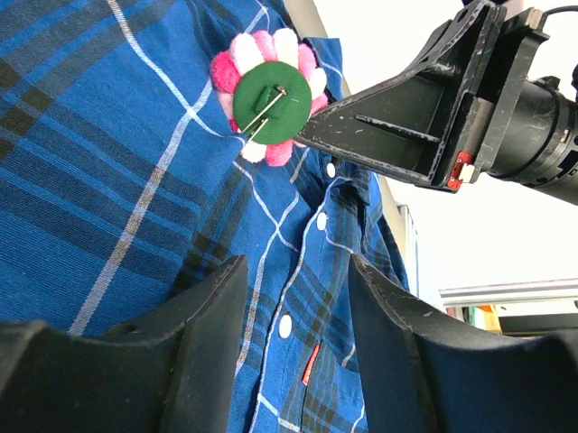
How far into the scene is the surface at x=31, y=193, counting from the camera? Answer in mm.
That's 96 mm.
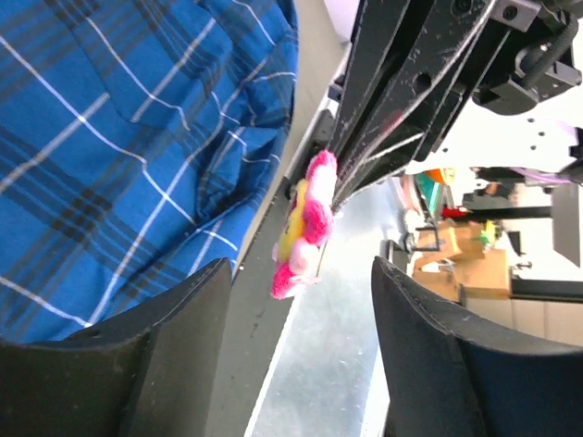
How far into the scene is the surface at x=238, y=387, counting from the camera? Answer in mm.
That's 402 mm.
